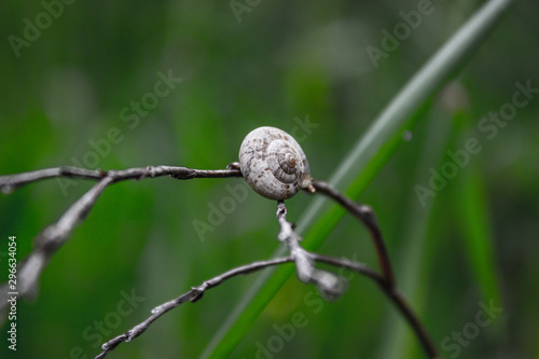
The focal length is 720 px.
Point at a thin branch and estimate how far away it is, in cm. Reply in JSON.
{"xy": [191, 299], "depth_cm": 12.2}
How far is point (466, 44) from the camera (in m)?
0.16
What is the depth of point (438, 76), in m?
0.15
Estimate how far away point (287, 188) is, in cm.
14.2
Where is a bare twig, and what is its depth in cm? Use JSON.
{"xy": [367, 221], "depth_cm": 14.0}
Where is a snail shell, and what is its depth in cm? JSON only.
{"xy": [274, 163], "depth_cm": 14.1}
